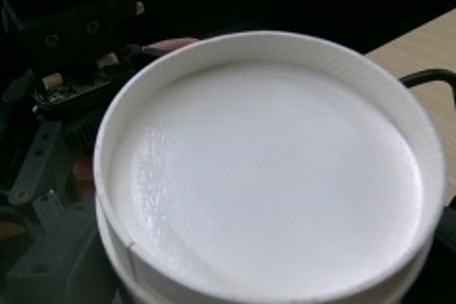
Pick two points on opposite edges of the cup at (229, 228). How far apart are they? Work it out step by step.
Real size ≈ 5.4 cm
Endpoints: (99, 228), (433, 228)
Size in pixels = 433 - 99 = 334 px
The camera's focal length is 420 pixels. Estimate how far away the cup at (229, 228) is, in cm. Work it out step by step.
Distance = focal length · real size / size in pixels = 420 · 5.4 / 334 = 6.8 cm
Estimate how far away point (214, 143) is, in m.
0.078
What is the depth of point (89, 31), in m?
0.184
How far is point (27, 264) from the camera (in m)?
0.069
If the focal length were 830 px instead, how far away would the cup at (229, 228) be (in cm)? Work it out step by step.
Distance = focal length · real size / size in pixels = 830 · 5.4 / 334 = 13.4 cm
